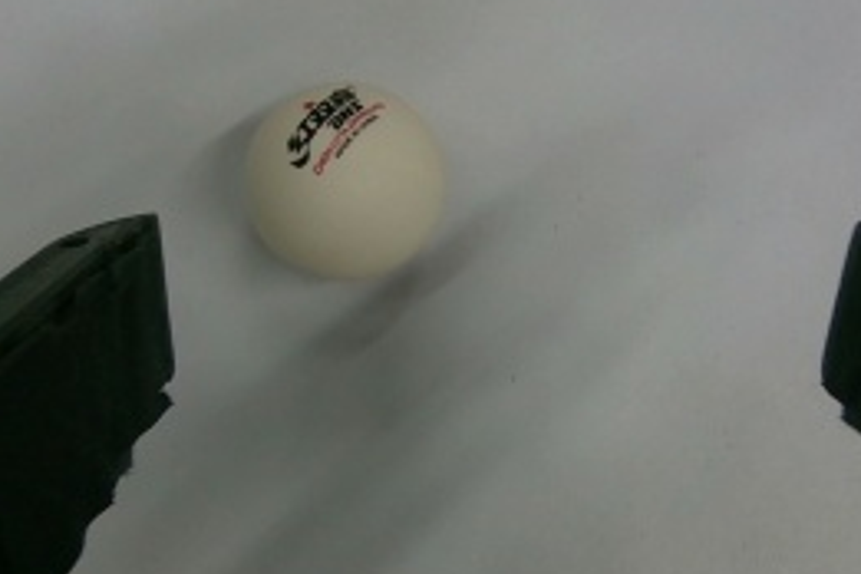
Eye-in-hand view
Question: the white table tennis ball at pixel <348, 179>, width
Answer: About 3.6 centimetres across.

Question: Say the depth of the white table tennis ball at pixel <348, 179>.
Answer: 12.7 centimetres or so.

